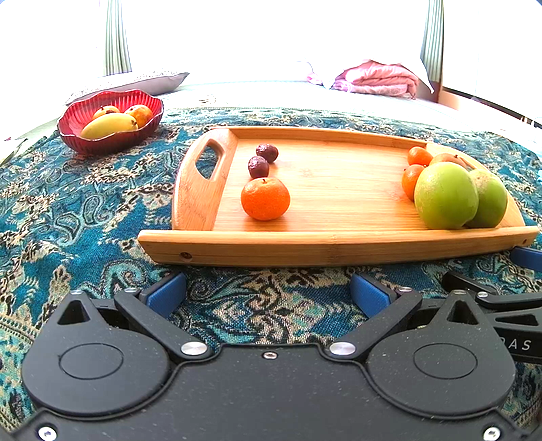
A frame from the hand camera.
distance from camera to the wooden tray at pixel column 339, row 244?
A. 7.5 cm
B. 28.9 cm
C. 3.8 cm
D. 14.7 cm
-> D
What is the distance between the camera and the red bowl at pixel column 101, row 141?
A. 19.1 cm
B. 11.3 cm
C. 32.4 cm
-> C
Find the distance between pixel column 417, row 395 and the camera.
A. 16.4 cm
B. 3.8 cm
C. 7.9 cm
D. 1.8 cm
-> B
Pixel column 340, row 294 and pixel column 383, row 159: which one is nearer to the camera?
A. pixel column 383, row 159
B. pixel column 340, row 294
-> B
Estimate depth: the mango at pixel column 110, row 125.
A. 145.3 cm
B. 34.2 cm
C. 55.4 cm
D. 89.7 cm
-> B
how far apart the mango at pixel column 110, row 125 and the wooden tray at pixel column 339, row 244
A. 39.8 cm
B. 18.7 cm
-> A
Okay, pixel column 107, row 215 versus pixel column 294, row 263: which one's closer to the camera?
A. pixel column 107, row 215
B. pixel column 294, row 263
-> B
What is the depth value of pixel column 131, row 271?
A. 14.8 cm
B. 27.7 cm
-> A
